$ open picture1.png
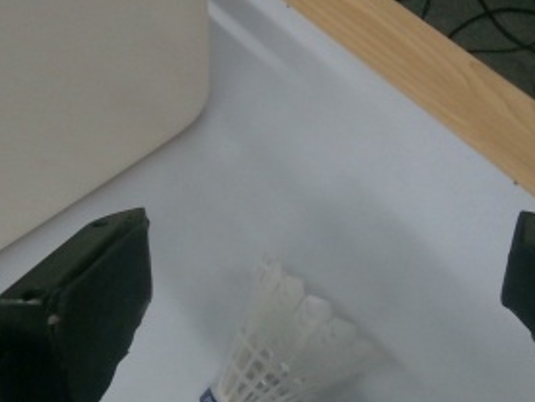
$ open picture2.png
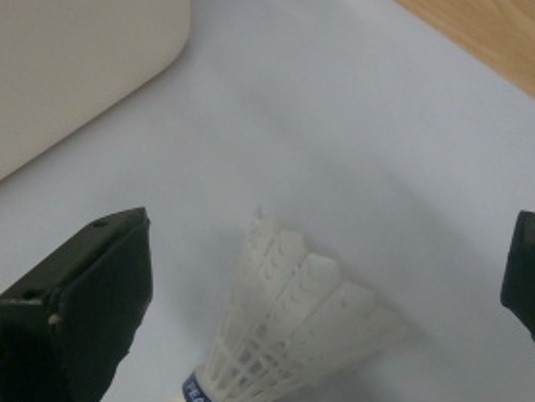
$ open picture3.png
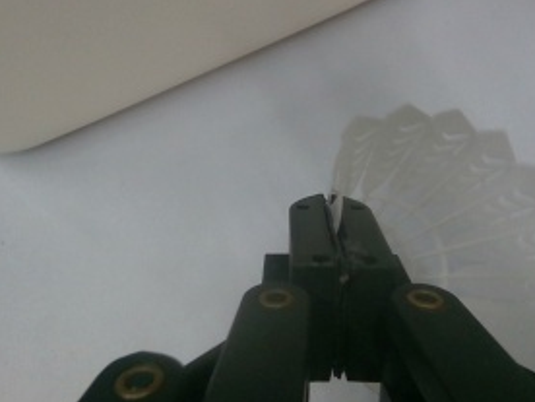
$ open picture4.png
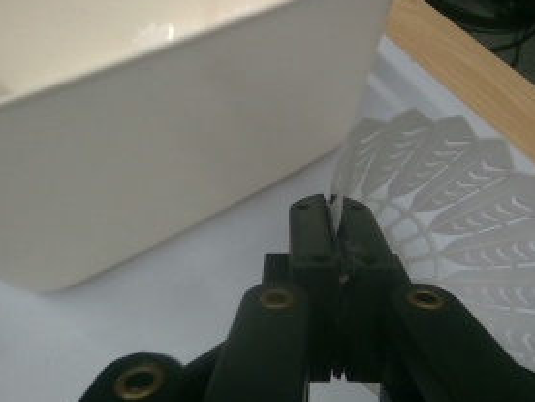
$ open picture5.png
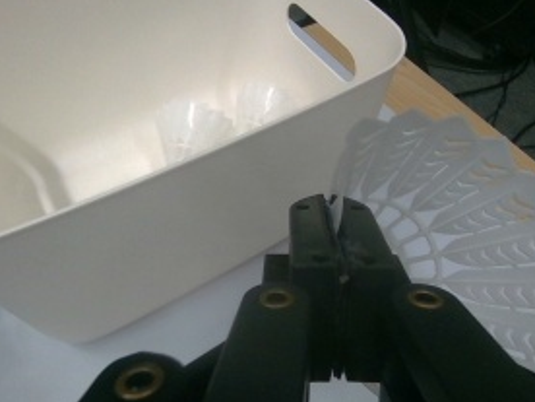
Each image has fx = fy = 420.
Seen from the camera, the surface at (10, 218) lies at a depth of 11.5 inches.
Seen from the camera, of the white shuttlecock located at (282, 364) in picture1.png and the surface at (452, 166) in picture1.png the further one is the surface at (452, 166) in picture1.png.
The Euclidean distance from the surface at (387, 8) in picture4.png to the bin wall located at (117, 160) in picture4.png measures 5.7 inches.
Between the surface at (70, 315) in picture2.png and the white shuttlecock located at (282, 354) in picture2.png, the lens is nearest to the surface at (70, 315) in picture2.png.
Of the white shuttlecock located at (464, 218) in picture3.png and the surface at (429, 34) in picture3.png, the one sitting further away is the surface at (429, 34) in picture3.png.
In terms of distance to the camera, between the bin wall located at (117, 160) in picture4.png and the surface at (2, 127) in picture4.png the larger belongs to the bin wall located at (117, 160) in picture4.png.
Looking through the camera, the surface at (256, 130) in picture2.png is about 8.0 inches away.
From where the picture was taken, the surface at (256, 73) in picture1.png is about 11.0 inches away.
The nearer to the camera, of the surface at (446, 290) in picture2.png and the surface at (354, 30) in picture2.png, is the surface at (446, 290) in picture2.png.
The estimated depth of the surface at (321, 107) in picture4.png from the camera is 9.4 inches.
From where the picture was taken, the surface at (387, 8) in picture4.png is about 8.0 inches away.
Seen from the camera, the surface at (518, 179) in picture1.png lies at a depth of 11.0 inches.
